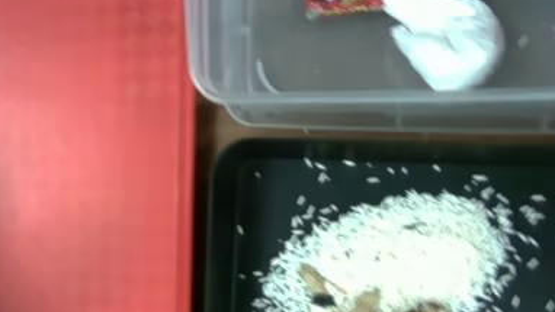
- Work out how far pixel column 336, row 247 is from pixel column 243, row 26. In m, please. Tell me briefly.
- ~0.163m
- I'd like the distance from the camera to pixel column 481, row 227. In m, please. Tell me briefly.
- Depth: 0.312m.
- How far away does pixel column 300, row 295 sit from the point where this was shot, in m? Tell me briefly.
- Close to 0.319m.
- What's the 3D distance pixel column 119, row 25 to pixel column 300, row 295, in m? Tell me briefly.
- Straight line: 0.236m.
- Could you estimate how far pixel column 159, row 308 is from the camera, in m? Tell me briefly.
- I'd say 0.330m.
